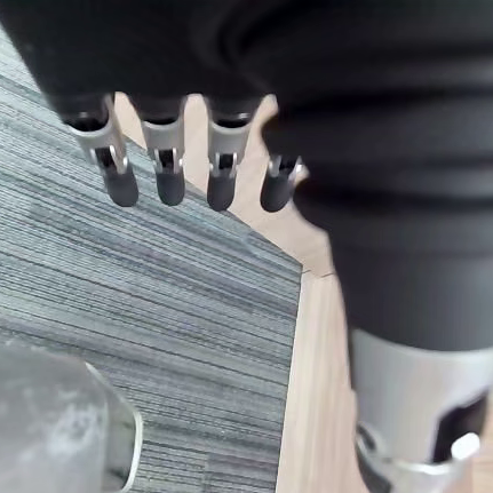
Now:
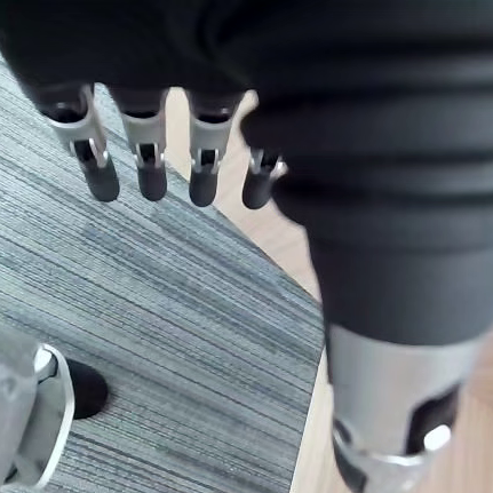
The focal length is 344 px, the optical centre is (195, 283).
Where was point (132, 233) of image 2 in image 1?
[84, 209]
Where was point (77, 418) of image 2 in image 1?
hidden
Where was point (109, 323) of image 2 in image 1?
[75, 308]
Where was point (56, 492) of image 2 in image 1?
hidden
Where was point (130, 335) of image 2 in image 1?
[101, 317]
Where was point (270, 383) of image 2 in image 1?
[251, 343]
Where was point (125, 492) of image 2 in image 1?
hidden
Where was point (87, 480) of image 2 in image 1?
hidden
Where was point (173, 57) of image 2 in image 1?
on the gripper
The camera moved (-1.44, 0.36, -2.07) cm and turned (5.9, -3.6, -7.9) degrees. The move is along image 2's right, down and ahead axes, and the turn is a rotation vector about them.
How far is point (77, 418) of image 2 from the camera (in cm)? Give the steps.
Same point in image 1: hidden, so can't triangulate
Depth ≈ 41.3 cm
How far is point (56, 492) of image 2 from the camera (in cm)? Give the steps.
Same point in image 1: hidden, so can't triangulate
Depth ≈ 39.5 cm
